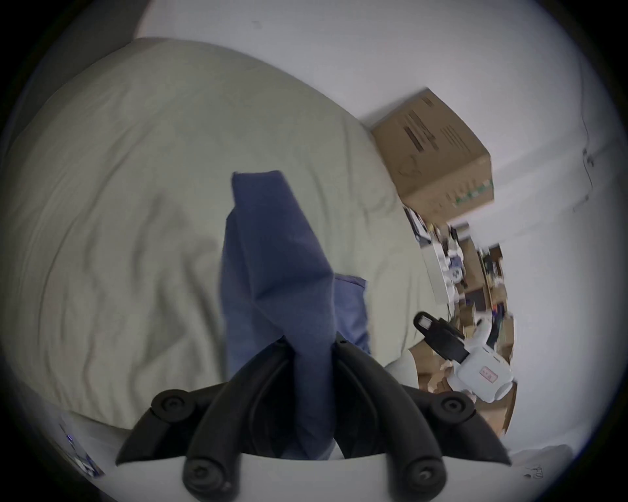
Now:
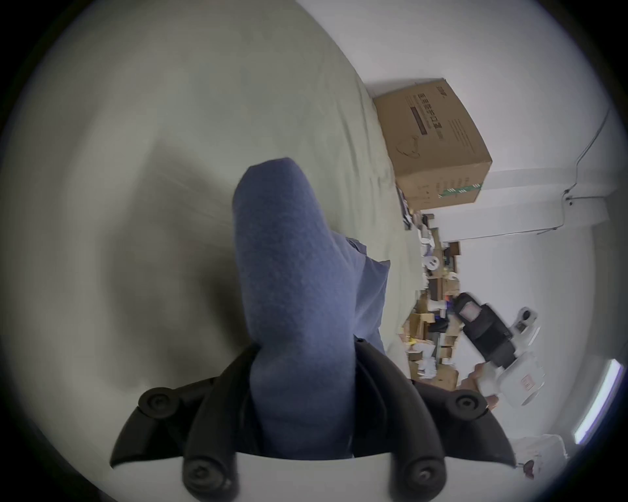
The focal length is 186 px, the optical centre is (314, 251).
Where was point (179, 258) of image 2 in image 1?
[187, 283]
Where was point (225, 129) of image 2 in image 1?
[206, 219]
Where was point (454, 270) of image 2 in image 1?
[500, 275]
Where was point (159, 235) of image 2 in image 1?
[178, 274]
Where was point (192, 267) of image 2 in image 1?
[193, 287]
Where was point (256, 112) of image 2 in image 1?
[224, 202]
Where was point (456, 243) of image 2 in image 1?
[497, 246]
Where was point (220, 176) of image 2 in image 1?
[206, 245]
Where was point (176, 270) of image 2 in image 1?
[186, 288]
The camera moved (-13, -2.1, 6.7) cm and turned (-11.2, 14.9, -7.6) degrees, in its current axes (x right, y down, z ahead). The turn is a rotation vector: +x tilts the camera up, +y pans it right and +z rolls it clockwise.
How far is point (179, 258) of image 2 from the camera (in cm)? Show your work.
Same point in image 1: (187, 283)
Lens distortion: too large to triangulate
Depth ≈ 7.9 cm
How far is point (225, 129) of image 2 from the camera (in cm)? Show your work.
Same point in image 1: (206, 219)
Lens distortion: too large to triangulate
Depth ≈ 10.3 cm
